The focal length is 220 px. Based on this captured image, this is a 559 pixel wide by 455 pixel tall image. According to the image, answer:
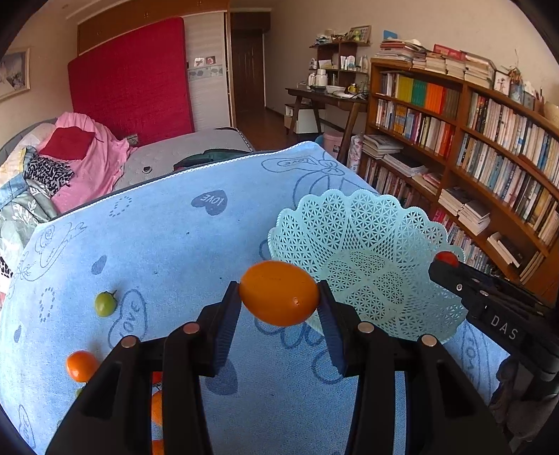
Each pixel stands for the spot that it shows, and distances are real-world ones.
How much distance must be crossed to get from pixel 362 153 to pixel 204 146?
1302mm

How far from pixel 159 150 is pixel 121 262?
67.79 inches

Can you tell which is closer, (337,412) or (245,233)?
(337,412)

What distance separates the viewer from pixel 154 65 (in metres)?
1.82

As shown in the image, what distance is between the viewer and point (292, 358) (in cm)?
17.1

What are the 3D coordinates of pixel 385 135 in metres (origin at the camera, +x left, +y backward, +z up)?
(-0.858, -1.505, 0.744)

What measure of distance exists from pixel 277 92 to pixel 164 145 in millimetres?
3112

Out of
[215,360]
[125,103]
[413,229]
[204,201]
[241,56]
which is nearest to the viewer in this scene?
[215,360]

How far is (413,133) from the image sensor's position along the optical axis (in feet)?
3.87

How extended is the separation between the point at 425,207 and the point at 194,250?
1460 millimetres

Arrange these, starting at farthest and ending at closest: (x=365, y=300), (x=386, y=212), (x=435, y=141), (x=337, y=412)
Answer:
(x=435, y=141) > (x=386, y=212) > (x=365, y=300) > (x=337, y=412)

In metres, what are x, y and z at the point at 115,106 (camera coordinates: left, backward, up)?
(2.104, -1.886, 1.564)

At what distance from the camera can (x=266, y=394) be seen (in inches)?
5.73

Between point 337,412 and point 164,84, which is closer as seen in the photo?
point 337,412

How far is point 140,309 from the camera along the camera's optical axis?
0.660 feet

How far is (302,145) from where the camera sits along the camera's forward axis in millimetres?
525

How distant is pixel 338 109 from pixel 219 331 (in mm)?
2649

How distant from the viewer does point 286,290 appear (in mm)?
104

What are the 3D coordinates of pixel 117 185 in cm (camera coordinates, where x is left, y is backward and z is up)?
(110.4, -116.4, 29.2)

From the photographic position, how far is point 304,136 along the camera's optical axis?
8.974ft

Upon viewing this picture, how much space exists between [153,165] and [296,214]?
150.6 cm

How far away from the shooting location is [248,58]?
13.016 feet

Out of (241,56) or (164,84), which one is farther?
(241,56)
